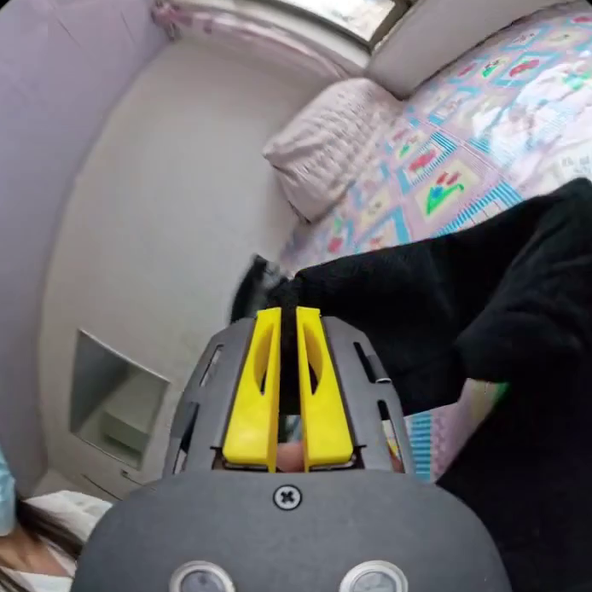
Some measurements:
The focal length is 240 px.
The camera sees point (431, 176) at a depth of 647 mm.
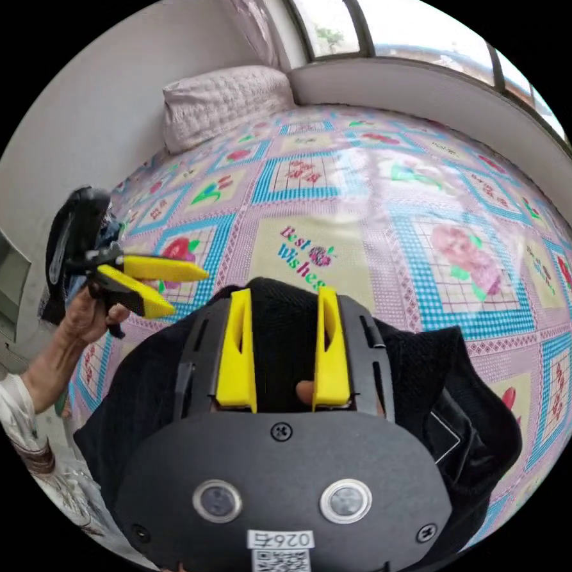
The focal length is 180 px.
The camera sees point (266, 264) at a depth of 257 mm.
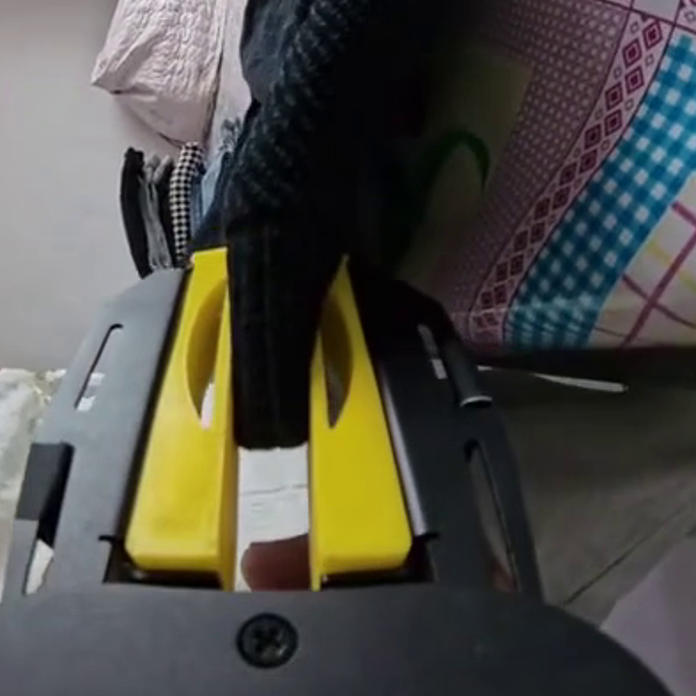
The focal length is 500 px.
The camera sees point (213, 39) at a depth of 2039 mm.
